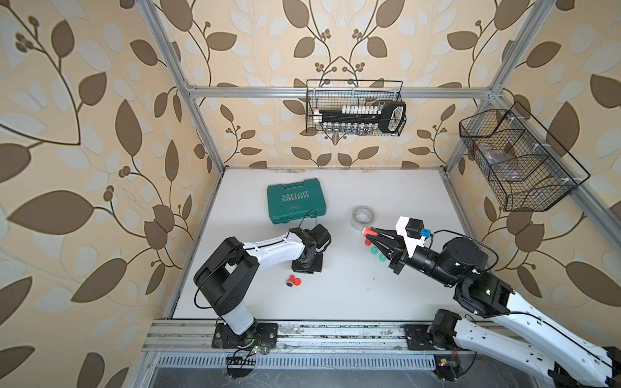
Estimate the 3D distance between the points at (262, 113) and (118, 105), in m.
0.493
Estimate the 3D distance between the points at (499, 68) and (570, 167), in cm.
44.1
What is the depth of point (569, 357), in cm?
42.3
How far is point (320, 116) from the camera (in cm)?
83.9
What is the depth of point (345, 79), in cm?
90.0
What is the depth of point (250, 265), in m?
0.462
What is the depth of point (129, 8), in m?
0.696
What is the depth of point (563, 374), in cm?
47.7
